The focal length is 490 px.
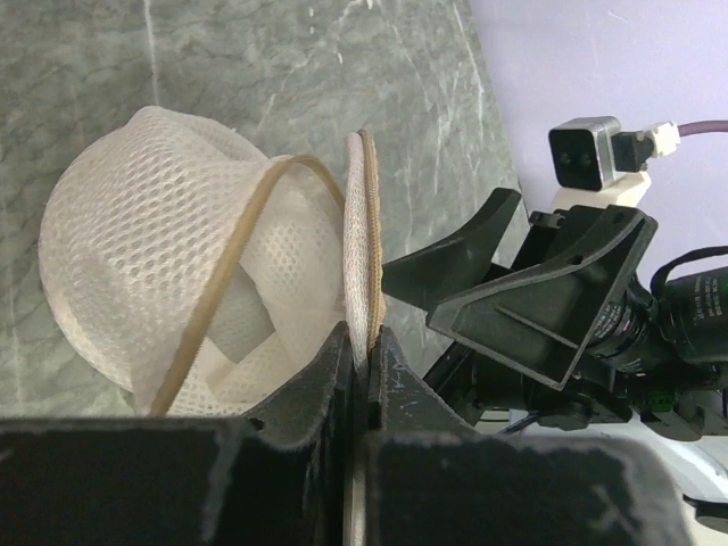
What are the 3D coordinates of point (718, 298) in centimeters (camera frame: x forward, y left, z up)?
(26.3, -19.9, -1.4)

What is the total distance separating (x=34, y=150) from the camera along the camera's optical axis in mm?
236

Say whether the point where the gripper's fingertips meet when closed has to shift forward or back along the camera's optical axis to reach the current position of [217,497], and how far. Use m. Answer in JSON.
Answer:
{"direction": "back", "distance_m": 0.117}

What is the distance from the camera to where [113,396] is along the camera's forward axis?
252 millimetres

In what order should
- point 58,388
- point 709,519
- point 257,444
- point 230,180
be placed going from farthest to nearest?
point 709,519, point 58,388, point 230,180, point 257,444

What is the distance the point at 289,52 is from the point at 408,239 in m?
0.182

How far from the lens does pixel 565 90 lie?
0.593 metres

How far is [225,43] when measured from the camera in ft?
1.037

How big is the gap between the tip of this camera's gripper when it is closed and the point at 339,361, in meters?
0.041

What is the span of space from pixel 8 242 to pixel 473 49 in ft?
1.655

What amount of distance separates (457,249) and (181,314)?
186mm

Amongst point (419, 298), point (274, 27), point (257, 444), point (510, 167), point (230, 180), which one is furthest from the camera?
point (510, 167)

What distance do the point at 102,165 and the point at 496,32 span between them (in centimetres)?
55.4

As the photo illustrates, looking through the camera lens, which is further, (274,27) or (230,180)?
(274,27)

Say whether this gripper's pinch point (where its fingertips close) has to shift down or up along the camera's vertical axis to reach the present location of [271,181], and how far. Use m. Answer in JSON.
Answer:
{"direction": "up", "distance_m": 0.052}

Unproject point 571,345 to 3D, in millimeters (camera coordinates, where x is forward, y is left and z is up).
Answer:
(242, -105, -36)

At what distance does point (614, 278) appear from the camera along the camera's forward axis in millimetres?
241

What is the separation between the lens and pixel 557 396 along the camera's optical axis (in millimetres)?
400

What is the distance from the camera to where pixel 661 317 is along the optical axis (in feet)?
0.961

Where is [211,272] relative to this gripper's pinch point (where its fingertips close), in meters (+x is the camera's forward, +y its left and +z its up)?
(0.023, 0.054, 0.019)

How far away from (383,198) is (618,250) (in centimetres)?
21.8

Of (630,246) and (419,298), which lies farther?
(419,298)

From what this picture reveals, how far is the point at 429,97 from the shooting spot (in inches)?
19.14

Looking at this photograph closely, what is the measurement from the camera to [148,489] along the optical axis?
1.26 inches

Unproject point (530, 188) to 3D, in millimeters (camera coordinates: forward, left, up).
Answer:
(676, -234, 119)

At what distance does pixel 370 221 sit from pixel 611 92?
563 mm

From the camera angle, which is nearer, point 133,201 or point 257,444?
point 257,444
